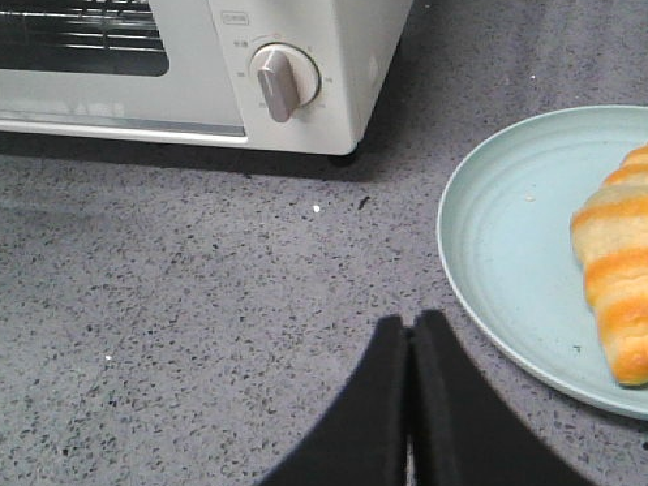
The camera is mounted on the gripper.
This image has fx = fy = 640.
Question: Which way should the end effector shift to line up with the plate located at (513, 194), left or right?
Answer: Right!

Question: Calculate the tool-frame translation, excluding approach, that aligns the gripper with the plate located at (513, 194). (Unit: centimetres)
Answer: 5.8 centimeters to the right, then 5.9 centimeters down.

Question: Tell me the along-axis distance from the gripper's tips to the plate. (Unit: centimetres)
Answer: Approximately 23.7 centimeters.

